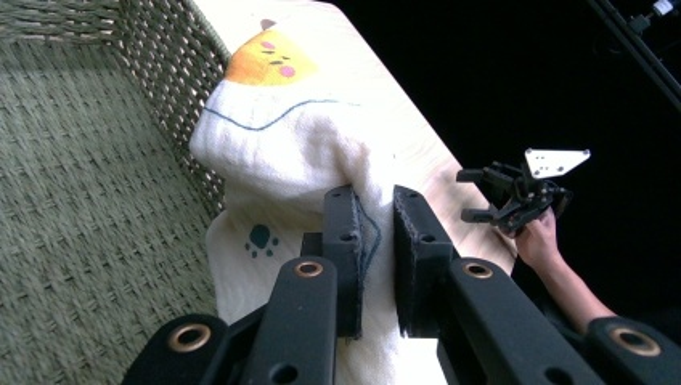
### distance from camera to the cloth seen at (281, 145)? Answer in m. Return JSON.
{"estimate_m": 0.114}

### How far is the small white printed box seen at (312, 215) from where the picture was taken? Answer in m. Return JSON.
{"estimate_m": null}

